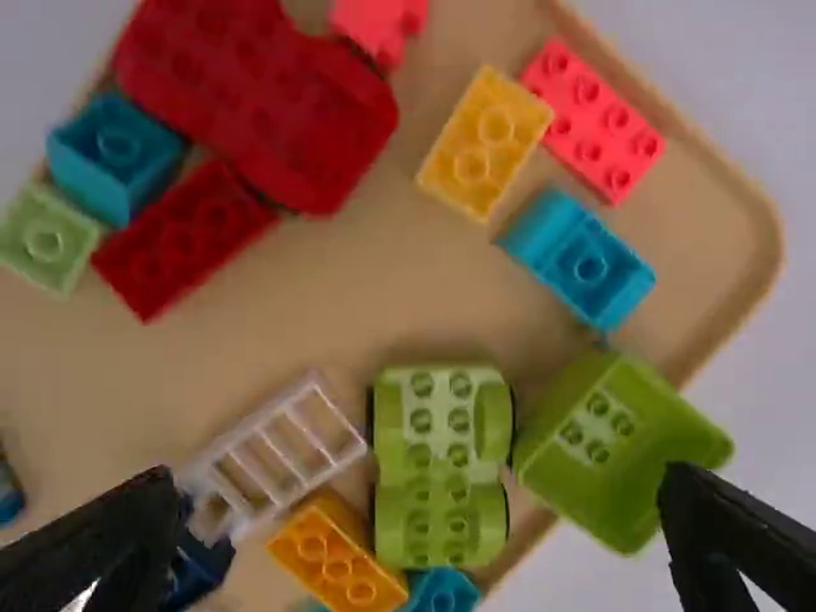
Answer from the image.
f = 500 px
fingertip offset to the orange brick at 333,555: Left: 0.038 metres / down: 0.120 metres / forward: 0.079 metres.
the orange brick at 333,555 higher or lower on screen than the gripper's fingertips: Lower.
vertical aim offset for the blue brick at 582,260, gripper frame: Up: 0.003 metres.
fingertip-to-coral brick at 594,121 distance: 0.167 metres.
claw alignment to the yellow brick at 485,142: Right: 0.024 metres / up: 0.048 metres.
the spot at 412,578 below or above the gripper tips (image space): Below.
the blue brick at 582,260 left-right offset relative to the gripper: Right: 0.064 metres.
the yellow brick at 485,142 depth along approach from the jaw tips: 0.125 metres.
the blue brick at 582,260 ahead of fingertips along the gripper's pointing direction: 0.116 metres.
